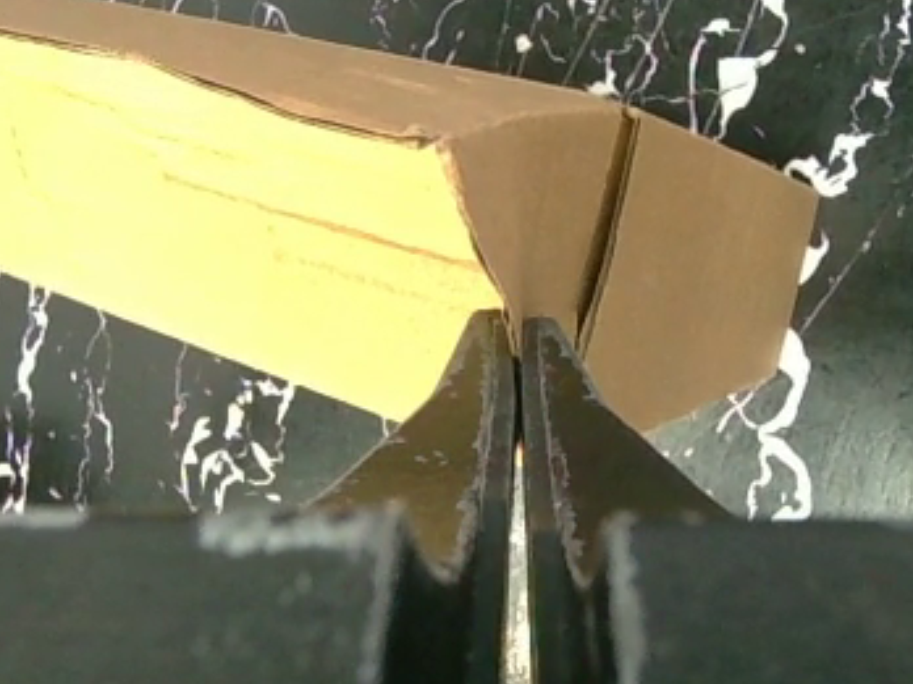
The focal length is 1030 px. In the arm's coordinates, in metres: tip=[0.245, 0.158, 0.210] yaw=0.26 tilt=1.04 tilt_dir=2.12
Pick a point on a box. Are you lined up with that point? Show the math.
Box: at (300, 205)
Where the gripper would land, going straight down: (617, 330)
Gap right in the image ≈ -0.050 m
Gap up in the image ≈ 0.023 m
Image right, in the arm's axes = (cos(yaw), sin(yaw)) = (cos(0.26), sin(0.26)) = (0.966, 0.257)
Image up, in the arm's axes = (-sin(yaw), cos(yaw)) = (-0.257, 0.966)
Move = gap right × image right + gap up × image up = -0.050 × (0.966, 0.257) + 0.023 × (-0.257, 0.966) = (-0.054, 0.009) m
Target = tip + move = (0.245, 0.158) + (-0.054, 0.009) = (0.191, 0.167) m
Distance to move = √((-0.054)² + 0.009²) = 0.055 m
Lined up (within 0.02 m)? 0.055 ≥ 0.02, so no
